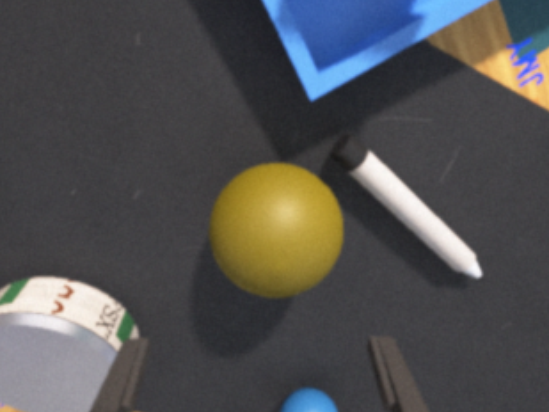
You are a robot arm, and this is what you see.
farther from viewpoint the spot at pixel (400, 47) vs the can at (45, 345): the can at (45, 345)
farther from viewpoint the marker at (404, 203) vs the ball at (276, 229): the marker
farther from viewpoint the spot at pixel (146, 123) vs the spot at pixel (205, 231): the spot at pixel (205, 231)
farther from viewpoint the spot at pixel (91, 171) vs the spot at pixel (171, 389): the spot at pixel (171, 389)
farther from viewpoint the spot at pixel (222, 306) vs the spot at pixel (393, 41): the spot at pixel (222, 306)
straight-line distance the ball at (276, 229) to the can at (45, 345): 13.8cm
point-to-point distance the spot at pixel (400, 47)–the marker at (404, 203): 6.8cm
